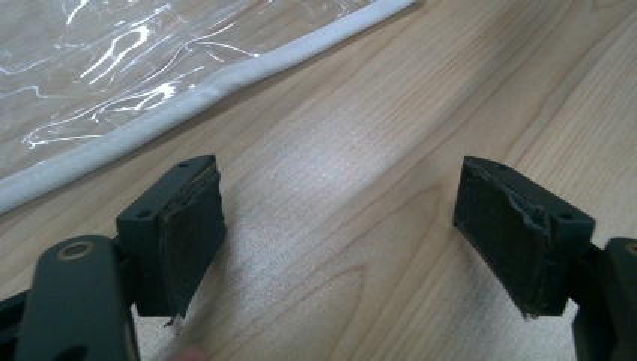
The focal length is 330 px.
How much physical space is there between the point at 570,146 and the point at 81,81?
18.9 centimetres

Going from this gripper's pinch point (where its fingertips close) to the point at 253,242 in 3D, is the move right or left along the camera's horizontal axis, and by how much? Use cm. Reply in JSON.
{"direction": "left", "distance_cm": 3.0}

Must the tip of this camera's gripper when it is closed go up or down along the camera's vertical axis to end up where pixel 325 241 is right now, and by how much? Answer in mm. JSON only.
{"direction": "down", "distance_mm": 17}

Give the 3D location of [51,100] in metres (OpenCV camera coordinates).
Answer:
(-0.098, -0.030, 0.119)

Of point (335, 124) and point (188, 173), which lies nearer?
point (188, 173)

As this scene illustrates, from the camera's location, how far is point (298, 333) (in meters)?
0.09

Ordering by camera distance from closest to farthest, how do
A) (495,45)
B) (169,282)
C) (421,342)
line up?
(169,282) → (421,342) → (495,45)

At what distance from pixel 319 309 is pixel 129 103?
10.0 centimetres

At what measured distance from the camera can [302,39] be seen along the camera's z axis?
134 mm

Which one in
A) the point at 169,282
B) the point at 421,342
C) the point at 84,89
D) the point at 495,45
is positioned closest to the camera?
the point at 169,282

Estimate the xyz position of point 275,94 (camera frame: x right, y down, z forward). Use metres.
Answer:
(-0.017, -0.034, 0.127)

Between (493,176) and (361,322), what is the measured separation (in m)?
0.05

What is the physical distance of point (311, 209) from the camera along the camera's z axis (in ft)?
0.35

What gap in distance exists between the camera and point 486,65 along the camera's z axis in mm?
141

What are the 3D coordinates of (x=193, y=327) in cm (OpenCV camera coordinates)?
(-3.5, 4.1, 9.1)

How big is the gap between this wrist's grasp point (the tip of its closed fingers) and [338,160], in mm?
11

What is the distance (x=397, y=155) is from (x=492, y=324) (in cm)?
6.1

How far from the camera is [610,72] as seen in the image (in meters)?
0.14

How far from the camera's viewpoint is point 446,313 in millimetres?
96

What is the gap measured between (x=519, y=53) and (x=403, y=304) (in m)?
0.12

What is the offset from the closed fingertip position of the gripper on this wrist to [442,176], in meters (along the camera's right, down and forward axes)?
(0.034, -0.003, 0.004)

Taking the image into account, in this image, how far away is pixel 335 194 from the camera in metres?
0.11

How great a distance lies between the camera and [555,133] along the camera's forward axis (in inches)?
5.01

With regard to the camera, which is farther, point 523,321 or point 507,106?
point 507,106

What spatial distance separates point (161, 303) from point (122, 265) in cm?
1.2

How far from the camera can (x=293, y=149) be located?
0.12m

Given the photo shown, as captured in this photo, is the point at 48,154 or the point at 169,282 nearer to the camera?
the point at 169,282
